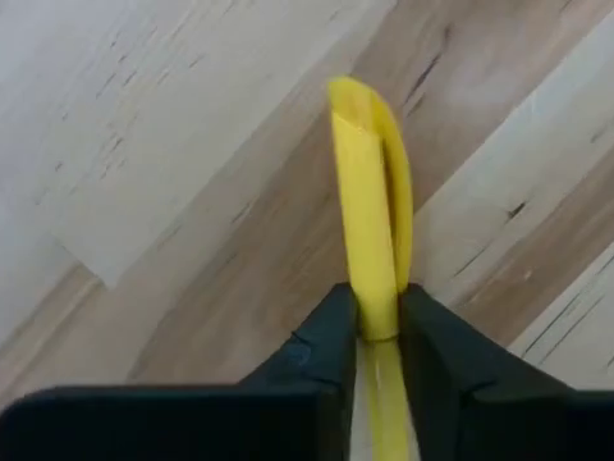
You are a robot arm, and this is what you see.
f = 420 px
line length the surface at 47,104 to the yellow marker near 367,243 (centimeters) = 8
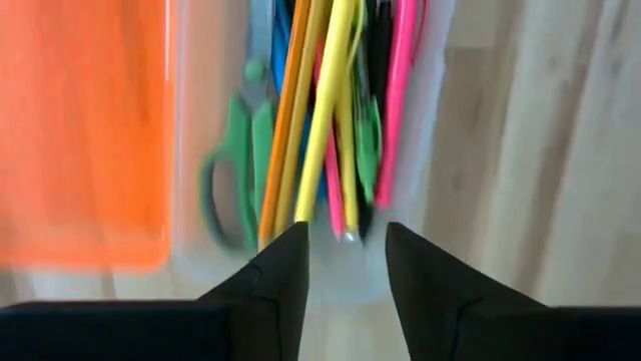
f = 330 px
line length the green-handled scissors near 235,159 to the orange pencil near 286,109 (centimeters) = 4
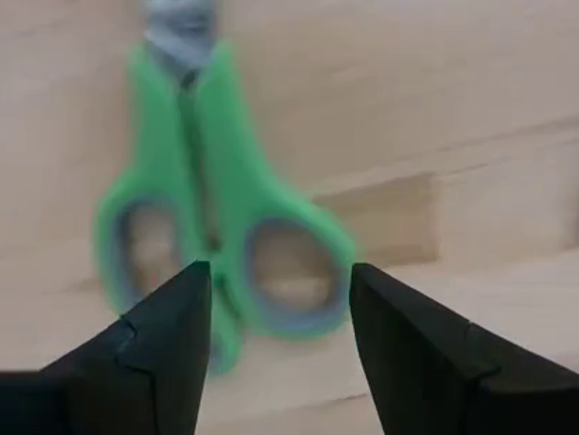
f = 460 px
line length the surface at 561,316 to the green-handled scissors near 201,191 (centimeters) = 13
